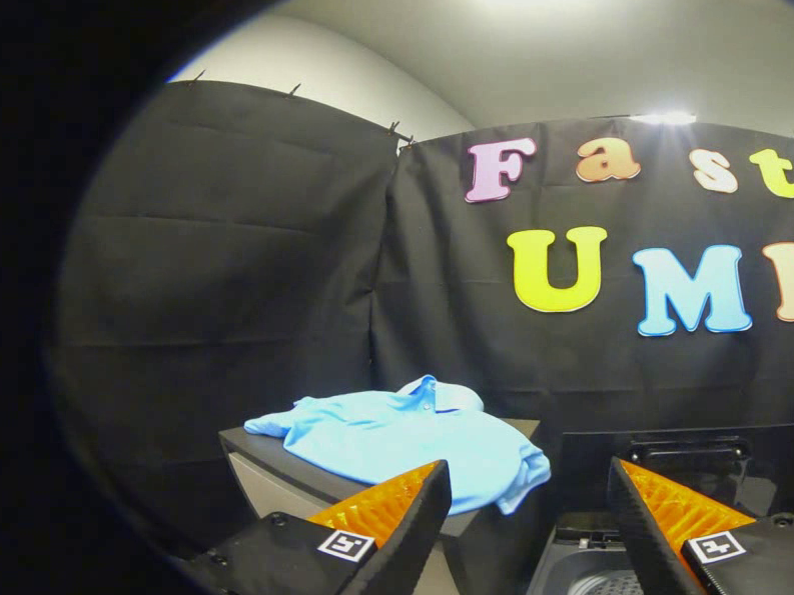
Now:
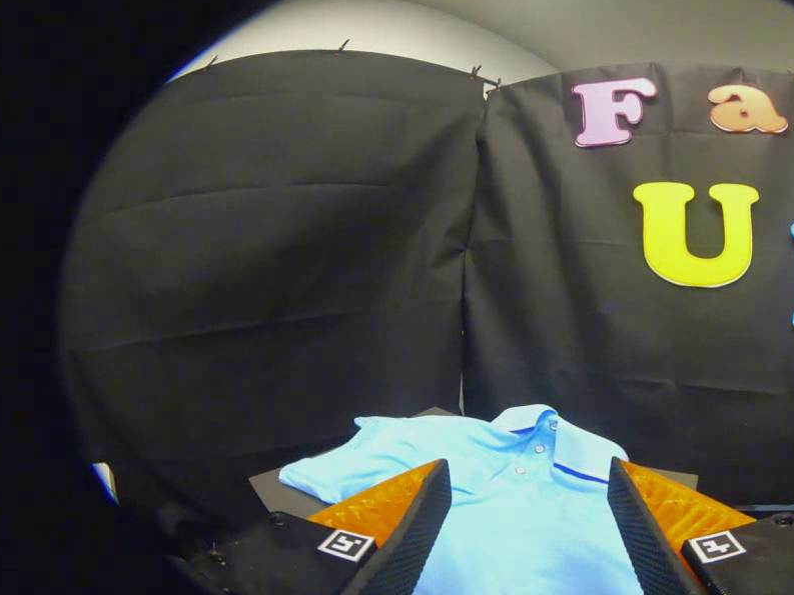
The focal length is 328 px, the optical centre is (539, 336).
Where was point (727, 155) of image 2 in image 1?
[585, 202]
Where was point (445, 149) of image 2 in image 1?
[361, 200]
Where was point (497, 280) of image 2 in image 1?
[396, 314]
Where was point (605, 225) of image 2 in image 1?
[484, 267]
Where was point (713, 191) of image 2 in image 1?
[570, 234]
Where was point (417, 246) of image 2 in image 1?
[334, 285]
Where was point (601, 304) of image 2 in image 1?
[480, 331]
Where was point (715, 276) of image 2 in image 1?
[571, 302]
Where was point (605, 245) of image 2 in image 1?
[482, 283]
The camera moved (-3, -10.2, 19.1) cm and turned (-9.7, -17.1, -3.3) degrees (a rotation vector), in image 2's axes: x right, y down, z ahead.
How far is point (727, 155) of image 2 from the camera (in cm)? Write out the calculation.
In image 1: (585, 202)
Lens distortion: too large to triangulate
Depth ≈ 63.9 cm
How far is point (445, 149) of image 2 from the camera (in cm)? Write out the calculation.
In image 1: (361, 200)
Lens distortion: too large to triangulate
Depth ≈ 77.5 cm
